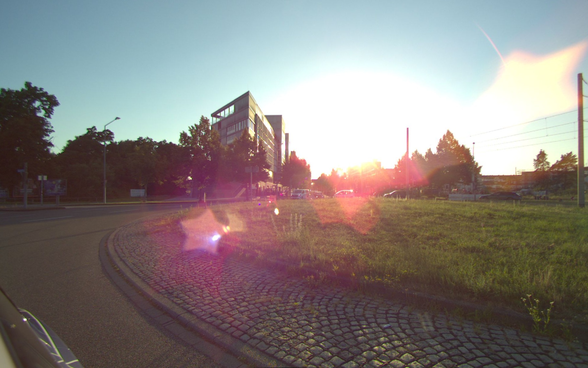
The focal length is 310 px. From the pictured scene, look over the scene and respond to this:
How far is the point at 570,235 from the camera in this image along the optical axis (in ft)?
22.7

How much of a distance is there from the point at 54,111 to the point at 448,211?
5084 cm

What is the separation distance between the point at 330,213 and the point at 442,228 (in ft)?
18.2

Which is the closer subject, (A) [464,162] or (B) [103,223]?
(B) [103,223]

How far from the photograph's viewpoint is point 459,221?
32.7 feet

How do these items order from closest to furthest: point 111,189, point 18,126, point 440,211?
point 440,211 → point 18,126 → point 111,189

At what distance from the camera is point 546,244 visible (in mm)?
6032

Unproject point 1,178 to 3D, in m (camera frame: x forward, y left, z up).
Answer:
(38.88, 36.63, 0.56)

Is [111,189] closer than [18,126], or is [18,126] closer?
[18,126]

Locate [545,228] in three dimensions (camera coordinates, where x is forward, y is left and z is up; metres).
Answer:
(8.19, -6.86, -1.18)

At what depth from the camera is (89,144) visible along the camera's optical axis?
202ft

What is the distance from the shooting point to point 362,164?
5721 cm

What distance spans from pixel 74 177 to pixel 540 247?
6066cm

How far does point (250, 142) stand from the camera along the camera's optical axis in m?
56.3

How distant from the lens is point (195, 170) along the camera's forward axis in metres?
45.3

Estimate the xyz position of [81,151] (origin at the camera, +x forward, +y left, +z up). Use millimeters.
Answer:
(60169, 40938, 6098)

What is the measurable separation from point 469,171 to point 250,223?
221ft

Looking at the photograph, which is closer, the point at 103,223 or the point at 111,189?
the point at 103,223

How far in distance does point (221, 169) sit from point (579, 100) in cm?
4050

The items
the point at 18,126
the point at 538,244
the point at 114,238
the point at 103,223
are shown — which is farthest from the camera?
the point at 18,126

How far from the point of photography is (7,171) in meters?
39.5

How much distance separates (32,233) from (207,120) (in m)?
41.8

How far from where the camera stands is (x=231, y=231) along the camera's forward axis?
28.0 feet
